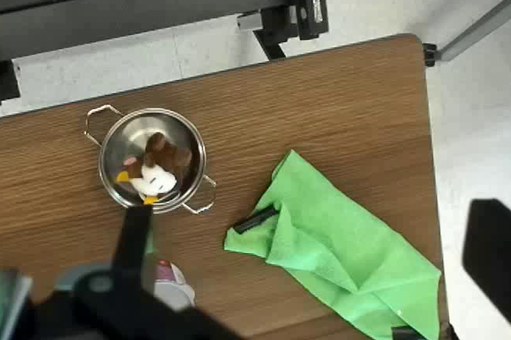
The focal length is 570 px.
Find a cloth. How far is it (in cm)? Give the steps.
Position in the image: (348, 246)
Opposite edges: (320, 301), (382, 220)
Span in pixels = sqrt((382 - 320)^2 + (301 - 220)^2) = 102 px
Physical span: about 10.9 cm
Distance from the camera = focal length * physical span / span in pixels = 570 * 10.9 / 102 = 60.9 cm
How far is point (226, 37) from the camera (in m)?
1.339
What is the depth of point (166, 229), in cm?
58.8
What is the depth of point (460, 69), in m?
1.420
